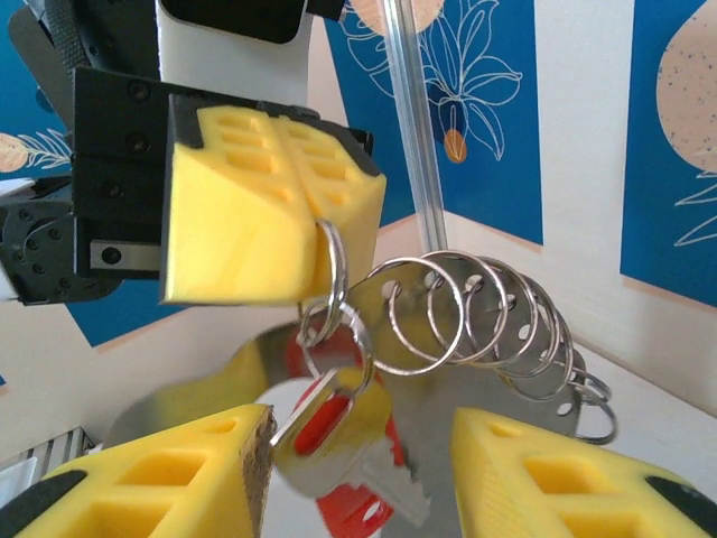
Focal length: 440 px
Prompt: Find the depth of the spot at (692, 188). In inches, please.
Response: Somewhere near 17.3 inches.

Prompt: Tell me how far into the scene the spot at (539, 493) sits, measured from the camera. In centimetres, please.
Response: 6.0 centimetres, roughly.

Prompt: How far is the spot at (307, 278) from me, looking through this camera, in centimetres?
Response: 8.3 centimetres or so.

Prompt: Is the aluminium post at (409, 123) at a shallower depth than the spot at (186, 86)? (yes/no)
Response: No

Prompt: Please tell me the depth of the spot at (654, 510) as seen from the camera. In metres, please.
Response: Approximately 0.057 metres.

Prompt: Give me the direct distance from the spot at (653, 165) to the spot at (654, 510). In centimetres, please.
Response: ~51.3 centimetres

